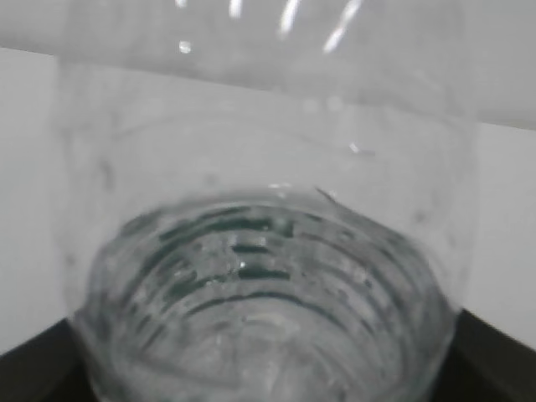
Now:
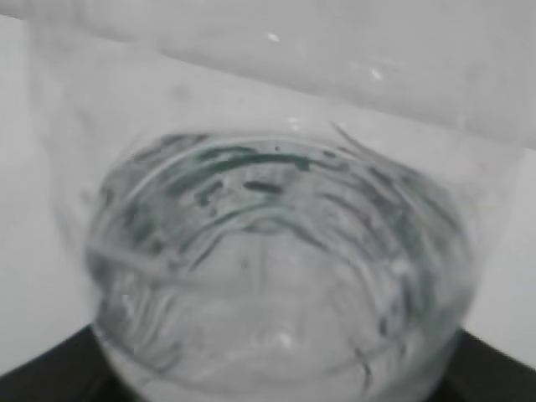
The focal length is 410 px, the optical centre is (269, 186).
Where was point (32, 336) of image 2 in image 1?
out of view
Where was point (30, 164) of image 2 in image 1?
out of view
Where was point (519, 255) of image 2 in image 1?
[516, 246]
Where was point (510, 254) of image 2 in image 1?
[505, 245]
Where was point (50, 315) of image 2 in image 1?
out of view
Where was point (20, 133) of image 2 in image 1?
out of view
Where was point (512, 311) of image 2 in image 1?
[520, 319]
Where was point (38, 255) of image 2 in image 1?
out of view
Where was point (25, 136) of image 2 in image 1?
out of view
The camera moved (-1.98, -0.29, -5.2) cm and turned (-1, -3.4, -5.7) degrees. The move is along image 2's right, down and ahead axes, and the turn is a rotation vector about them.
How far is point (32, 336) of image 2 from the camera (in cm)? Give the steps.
In image 1: out of view, so can't triangulate
Depth ≈ 19.4 cm
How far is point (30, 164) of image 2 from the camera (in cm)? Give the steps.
In image 1: out of view, so can't triangulate
Depth ≈ 30.1 cm
